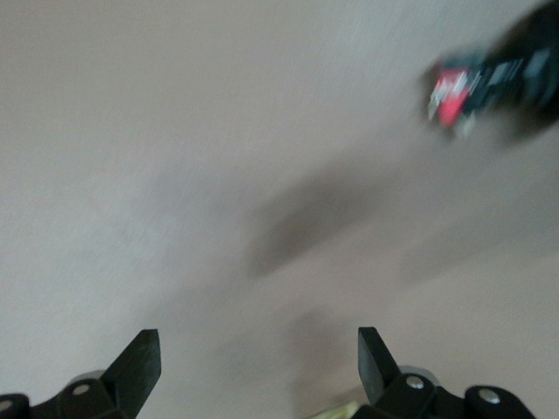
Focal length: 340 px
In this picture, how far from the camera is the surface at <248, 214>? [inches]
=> around 7.6 inches
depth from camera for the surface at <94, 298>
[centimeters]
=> around 22.2 centimeters
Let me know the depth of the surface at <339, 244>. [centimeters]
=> around 19.1 centimeters
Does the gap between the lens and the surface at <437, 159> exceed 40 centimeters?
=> no
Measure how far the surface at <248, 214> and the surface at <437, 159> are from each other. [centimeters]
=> around 10.4 centimeters
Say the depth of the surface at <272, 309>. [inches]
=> around 8.2 inches
